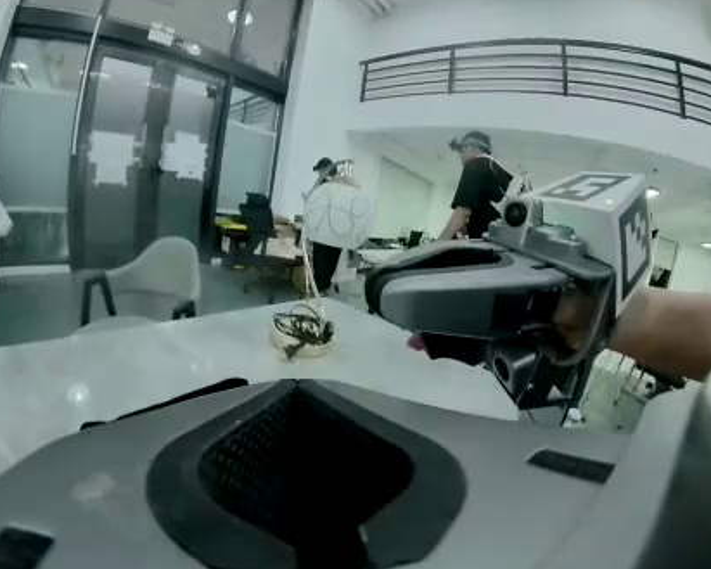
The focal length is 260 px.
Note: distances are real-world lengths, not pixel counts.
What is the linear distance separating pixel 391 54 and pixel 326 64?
3.615ft

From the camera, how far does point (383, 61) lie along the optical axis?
11.258 feet

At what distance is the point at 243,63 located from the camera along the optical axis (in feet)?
7.798

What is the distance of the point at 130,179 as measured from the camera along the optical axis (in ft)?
6.438

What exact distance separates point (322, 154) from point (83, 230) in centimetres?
332.4

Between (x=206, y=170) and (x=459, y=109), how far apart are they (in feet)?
10.903

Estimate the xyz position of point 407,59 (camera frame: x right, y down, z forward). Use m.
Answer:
(0.977, -3.364, 3.235)

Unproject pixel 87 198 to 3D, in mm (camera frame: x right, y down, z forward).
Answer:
(-2649, -825, 1666)

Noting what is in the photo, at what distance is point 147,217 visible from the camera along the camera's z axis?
89.00 inches

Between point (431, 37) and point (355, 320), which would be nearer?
point (355, 320)

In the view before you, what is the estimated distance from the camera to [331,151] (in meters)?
3.747

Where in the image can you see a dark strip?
(160, 407)

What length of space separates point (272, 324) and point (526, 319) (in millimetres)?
544

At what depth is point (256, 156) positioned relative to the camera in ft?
10.318

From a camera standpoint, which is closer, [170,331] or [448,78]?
[170,331]

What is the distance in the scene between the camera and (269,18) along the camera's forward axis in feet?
7.921

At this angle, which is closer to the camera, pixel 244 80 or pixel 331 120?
pixel 244 80

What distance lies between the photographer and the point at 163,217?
240.6cm
